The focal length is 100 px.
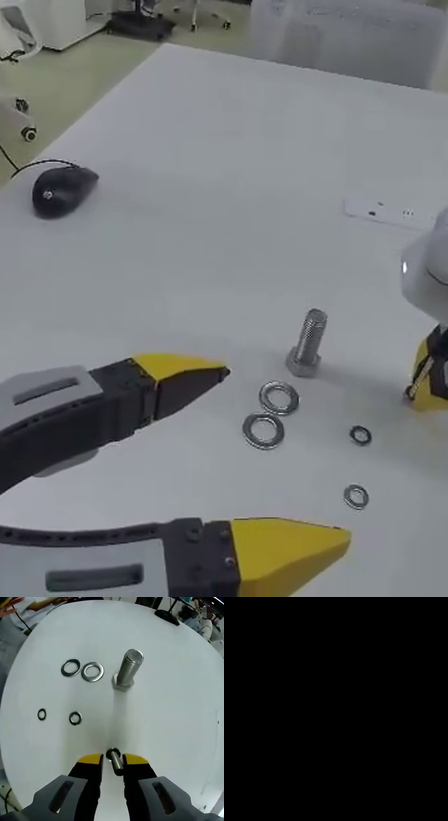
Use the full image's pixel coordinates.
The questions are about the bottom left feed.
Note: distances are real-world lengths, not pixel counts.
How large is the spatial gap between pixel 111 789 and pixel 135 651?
0.18 m

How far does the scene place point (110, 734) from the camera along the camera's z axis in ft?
0.43

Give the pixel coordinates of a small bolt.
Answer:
(115,763)

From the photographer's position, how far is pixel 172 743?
0.459 feet

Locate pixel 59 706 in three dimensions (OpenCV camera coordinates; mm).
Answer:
(-77, -4, 131)

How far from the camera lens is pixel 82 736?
0.420 ft

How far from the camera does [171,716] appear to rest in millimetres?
147

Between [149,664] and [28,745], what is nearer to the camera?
[28,745]

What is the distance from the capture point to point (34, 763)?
11.0cm

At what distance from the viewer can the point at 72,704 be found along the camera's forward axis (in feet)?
0.44

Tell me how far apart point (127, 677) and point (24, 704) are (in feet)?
0.57

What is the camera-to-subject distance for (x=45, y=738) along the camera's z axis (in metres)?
0.12

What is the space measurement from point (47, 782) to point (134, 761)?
0.496 ft

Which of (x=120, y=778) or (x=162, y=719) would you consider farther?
(x=162, y=719)

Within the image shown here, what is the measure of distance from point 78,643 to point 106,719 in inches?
6.09

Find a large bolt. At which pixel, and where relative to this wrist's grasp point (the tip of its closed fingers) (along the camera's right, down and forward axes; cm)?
(127, 669), offset (1.6, -10.6, -2.7)

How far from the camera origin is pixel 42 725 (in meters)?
0.12

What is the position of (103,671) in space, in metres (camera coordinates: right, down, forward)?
(-0.013, -0.058, 0.146)
